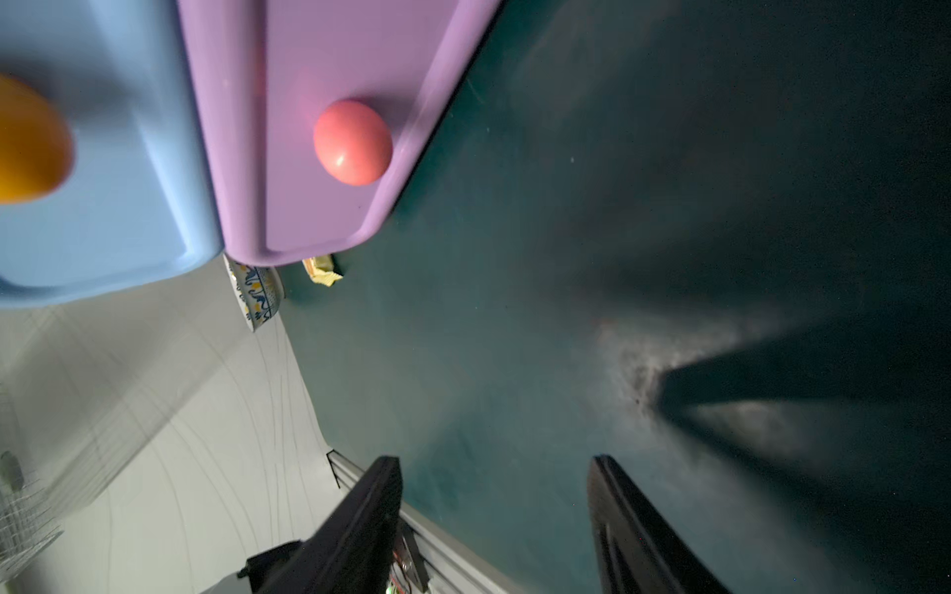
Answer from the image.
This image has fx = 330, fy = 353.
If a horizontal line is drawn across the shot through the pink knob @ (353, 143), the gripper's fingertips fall below it.
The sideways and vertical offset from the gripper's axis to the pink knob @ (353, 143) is 4.3 centimetres left and 8.1 centimetres up.
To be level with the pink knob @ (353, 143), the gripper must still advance 4.6 centimetres.
